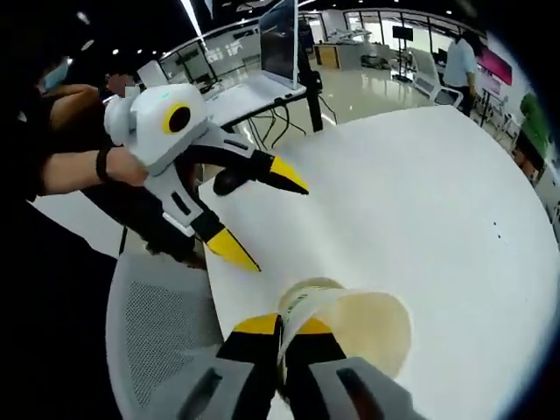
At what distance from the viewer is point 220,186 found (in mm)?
409

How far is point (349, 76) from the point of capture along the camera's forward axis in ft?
8.576

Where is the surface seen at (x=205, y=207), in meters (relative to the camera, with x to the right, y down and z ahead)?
(-0.067, -0.013, 0.151)

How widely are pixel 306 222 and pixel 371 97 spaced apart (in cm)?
274.8

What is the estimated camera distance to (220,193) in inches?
16.25

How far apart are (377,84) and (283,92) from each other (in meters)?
3.391

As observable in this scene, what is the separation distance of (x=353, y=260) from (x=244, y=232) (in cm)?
20.4

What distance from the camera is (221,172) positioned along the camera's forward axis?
1.383ft

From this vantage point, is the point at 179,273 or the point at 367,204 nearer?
the point at 179,273

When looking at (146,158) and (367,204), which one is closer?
(146,158)

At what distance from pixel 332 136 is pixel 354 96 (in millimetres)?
2421

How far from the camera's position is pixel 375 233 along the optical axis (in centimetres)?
28.0

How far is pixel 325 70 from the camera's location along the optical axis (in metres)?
3.053

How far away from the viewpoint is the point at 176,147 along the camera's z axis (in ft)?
0.441

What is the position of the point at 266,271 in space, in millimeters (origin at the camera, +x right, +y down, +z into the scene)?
(-24, 80, 294)

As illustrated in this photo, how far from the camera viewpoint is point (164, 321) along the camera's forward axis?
0.218 meters

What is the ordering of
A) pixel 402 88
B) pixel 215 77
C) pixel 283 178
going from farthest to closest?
1. pixel 215 77
2. pixel 402 88
3. pixel 283 178

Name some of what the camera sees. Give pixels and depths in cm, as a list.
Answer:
- chair (157, 324): 20.5 cm
